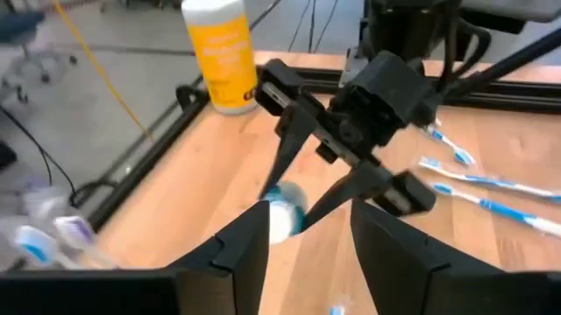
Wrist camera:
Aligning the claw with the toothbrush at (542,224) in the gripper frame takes 31.2 centimetres right and 13.9 centimetres down.
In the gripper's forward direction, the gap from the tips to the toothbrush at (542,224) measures 20.7 centimetres.
